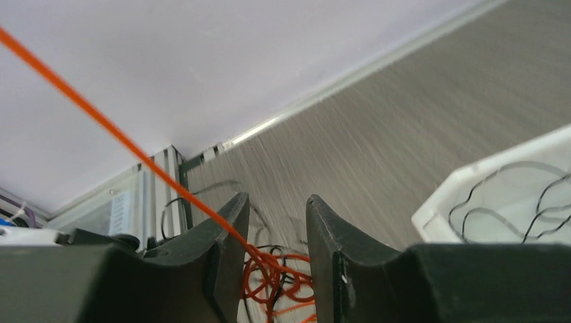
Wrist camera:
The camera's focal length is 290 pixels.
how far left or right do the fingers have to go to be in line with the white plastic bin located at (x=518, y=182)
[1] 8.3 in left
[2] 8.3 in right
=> [2] 8.3 in right
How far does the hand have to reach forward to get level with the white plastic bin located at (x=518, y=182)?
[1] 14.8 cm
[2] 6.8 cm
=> [2] 6.8 cm
